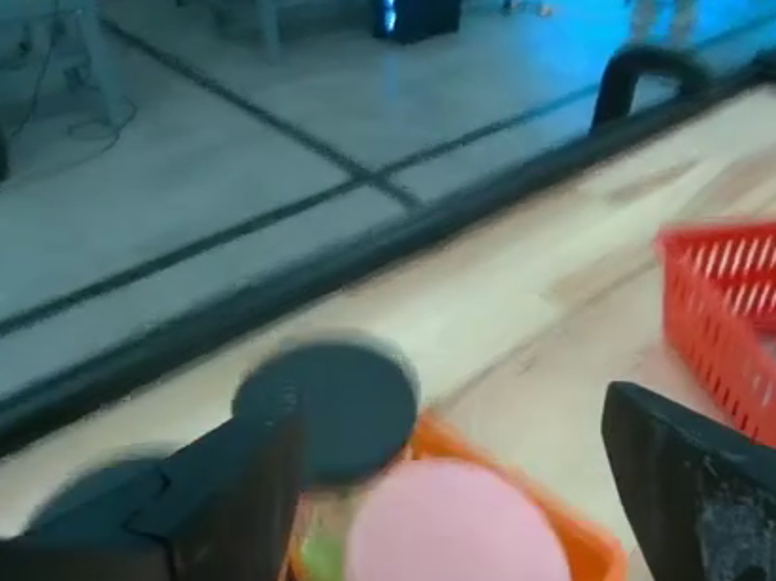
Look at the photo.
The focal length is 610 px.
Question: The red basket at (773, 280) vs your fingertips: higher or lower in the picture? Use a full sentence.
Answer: In the picture, the red basket at (773, 280) appears higher than the fingertips.

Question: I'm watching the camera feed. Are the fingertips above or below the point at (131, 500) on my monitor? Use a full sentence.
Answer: In the photo, the fingertips are above the point at (131, 500).

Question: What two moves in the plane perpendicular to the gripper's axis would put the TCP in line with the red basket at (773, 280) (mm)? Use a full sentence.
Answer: Move the gripper 176 mm to the right and 37 mm down.

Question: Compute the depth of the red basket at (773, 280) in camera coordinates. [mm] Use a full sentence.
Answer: Measured from the camera, the red basket at (773, 280) is 309 mm away.

